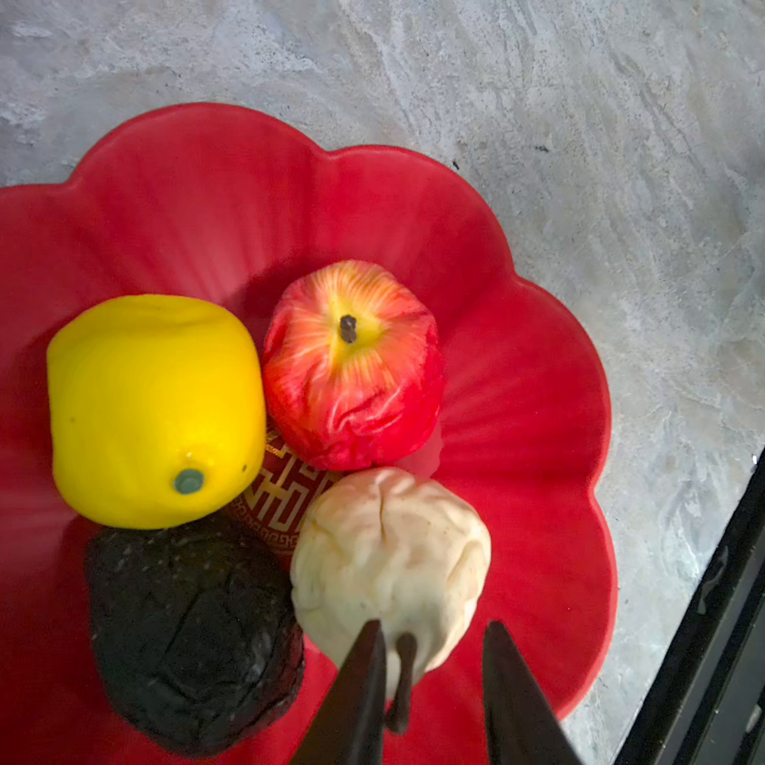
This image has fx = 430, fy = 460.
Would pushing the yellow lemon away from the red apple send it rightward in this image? no
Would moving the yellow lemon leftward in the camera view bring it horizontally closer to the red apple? no
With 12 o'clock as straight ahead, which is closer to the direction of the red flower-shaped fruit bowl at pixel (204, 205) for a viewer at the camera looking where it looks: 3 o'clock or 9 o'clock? 9 o'clock
